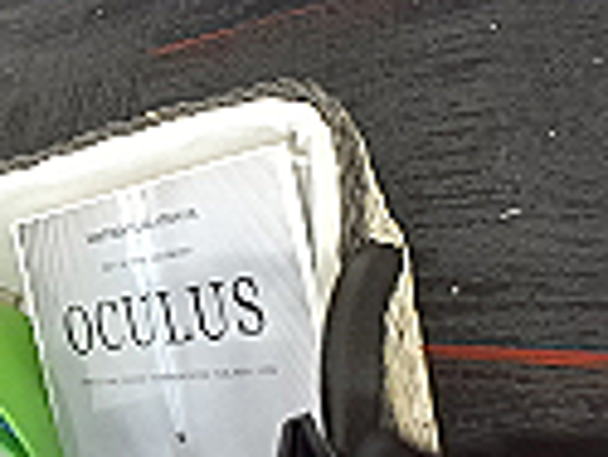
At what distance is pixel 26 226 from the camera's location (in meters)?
0.23

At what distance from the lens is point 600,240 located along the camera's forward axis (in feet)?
0.94

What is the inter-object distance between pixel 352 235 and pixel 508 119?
0.23 m

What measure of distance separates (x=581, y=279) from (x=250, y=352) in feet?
0.71

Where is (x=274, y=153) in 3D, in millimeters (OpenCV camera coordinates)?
(-13, -32, 181)

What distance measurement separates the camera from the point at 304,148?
17.9 centimetres

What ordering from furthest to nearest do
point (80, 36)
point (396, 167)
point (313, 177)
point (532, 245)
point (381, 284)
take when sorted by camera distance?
point (80, 36), point (396, 167), point (532, 245), point (313, 177), point (381, 284)

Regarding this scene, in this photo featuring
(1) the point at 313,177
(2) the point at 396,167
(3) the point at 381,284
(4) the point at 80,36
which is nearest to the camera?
(3) the point at 381,284

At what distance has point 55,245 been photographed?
0.22 meters

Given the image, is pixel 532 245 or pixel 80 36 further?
pixel 80 36

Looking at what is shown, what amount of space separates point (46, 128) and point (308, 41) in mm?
342

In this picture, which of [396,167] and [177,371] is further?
[396,167]

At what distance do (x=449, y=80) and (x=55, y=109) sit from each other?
0.46m

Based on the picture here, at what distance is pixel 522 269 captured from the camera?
29.3cm

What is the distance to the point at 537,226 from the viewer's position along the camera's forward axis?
11.80 inches

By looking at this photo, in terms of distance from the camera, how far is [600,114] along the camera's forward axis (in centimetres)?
31.2

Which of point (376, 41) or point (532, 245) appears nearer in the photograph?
point (532, 245)

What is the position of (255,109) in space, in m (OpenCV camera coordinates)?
(-0.022, -0.053, 0.187)

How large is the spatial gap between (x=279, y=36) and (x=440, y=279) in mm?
286

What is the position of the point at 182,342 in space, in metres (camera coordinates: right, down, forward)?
(-0.059, 0.056, 0.200)

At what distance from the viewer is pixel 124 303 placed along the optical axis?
0.21m

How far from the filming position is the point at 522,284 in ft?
0.95

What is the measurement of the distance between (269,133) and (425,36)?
252mm
